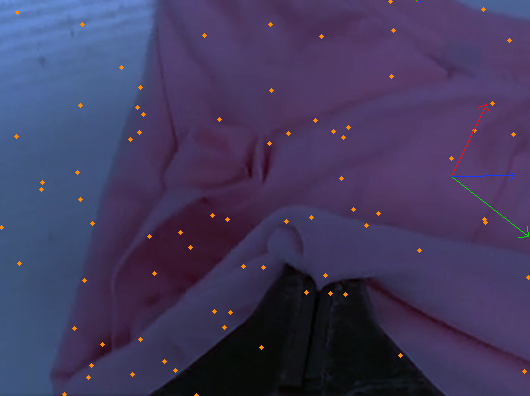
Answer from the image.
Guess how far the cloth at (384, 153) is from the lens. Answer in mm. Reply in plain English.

Somewhere near 285 millimetres.

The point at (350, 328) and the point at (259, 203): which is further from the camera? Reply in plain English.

The point at (259, 203) is further.

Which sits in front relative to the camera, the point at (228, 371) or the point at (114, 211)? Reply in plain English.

the point at (228, 371)

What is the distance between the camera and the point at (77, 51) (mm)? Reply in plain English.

Roughly 265 millimetres from the viewpoint.

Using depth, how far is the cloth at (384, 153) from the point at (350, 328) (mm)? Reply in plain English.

Best guess: 187 millimetres.

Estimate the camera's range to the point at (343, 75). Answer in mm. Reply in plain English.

That's 276 millimetres.

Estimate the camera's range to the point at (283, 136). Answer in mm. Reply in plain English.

About 276 millimetres.

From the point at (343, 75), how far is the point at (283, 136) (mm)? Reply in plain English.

It comes to 33 millimetres.

